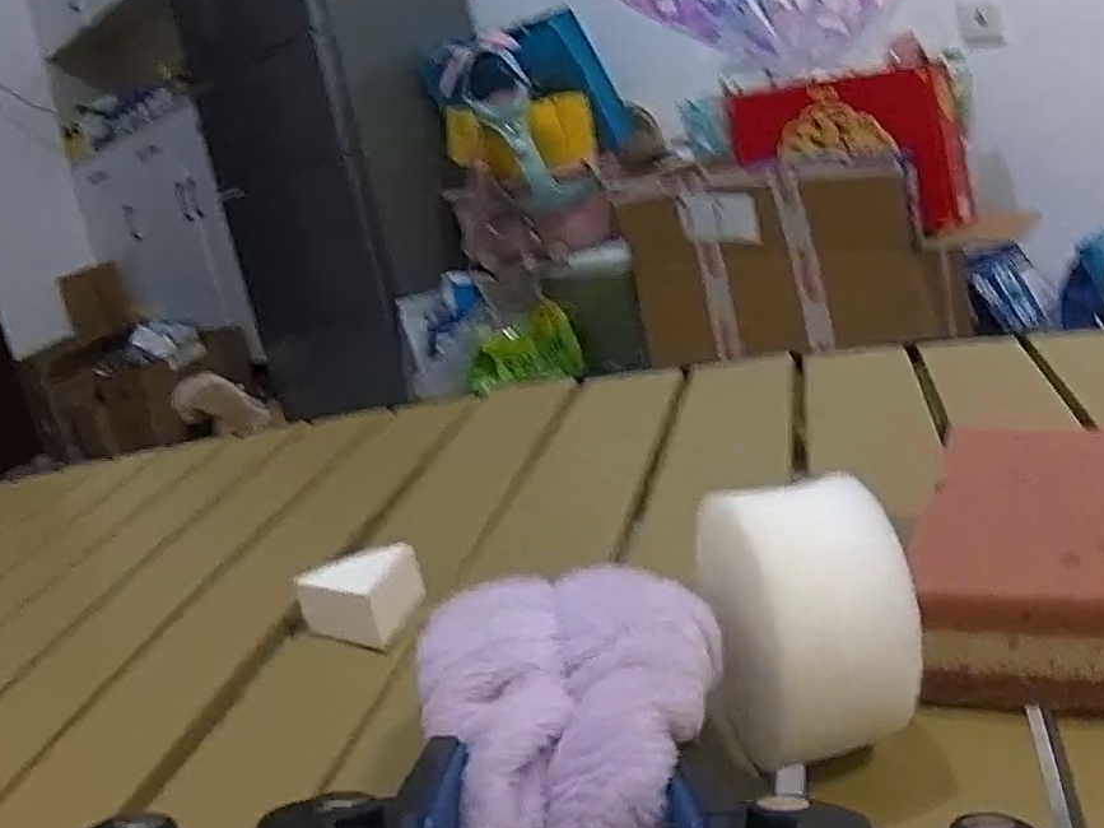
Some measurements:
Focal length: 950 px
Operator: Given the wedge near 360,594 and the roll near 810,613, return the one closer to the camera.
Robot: the roll
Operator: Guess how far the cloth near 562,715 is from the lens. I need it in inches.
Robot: about 5.1 in
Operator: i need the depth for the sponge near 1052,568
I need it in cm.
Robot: about 19.4 cm
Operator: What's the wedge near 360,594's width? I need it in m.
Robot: about 0.045 m
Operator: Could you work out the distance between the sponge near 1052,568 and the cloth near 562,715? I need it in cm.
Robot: about 12.8 cm
